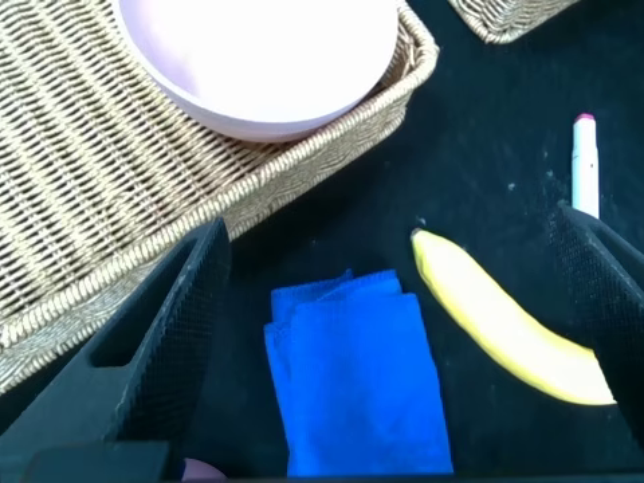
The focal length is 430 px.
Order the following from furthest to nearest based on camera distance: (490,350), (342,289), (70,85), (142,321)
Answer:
(70,85) > (490,350) > (342,289) > (142,321)

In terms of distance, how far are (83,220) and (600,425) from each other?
0.351m

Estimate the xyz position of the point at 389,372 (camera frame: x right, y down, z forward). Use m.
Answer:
(0.038, 0.072, 0.237)

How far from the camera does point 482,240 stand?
0.298m

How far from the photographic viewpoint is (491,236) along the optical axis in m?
0.300

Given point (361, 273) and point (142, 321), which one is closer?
point (142, 321)

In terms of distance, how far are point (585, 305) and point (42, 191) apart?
0.287 meters

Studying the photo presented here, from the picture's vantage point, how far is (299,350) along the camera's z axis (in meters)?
0.227

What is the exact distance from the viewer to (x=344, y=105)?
0.732ft

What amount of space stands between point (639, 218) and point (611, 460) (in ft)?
0.586

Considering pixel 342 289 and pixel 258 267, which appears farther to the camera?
pixel 258 267

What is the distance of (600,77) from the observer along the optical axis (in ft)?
1.142

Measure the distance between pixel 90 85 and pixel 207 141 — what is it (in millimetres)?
83

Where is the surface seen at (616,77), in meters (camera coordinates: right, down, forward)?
(0.253, -0.141, 0.350)

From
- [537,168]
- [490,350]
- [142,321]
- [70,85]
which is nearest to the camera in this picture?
[142,321]

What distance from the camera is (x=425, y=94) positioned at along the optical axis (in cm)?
32.5

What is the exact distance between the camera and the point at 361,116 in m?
0.238

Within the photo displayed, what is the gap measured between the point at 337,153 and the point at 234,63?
9.1 cm

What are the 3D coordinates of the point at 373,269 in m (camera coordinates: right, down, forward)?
(0.035, 0.018, 0.285)

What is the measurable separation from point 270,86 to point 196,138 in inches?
2.31

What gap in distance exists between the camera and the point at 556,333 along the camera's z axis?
0.939 feet

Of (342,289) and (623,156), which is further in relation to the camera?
(623,156)

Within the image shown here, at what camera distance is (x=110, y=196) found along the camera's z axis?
0.271 meters
